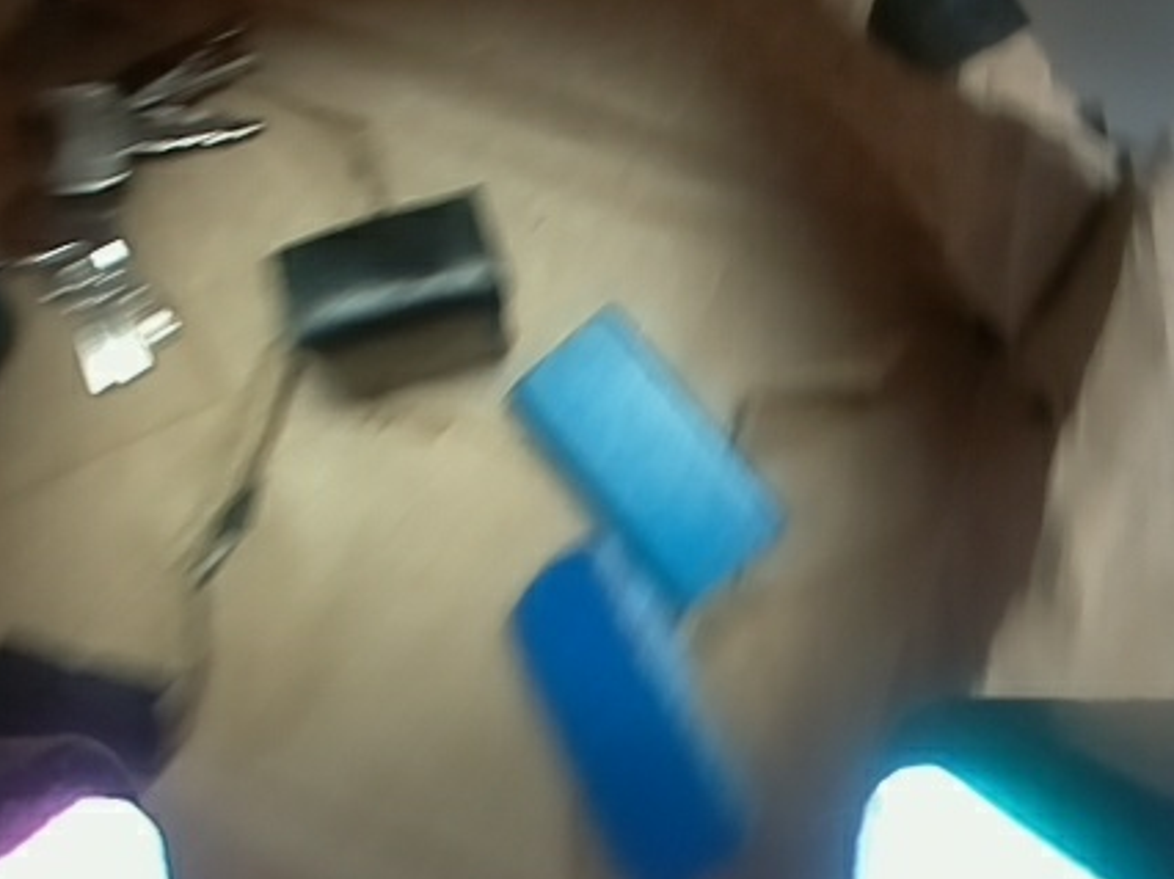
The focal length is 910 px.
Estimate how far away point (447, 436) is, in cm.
22.5
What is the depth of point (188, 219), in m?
0.234
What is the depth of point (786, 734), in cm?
21.4
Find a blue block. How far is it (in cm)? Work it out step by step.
Position in the image: (607, 665)
Endpoints: (561, 560), (703, 876)
Size in pixels = √((703 − 561)² + (876 − 560)²) = 346 px
True size ≈ 7.9 cm
Distance = focal length × true size ÷ size in pixels = 910 × 7.9 ÷ 346 = 20.8 cm
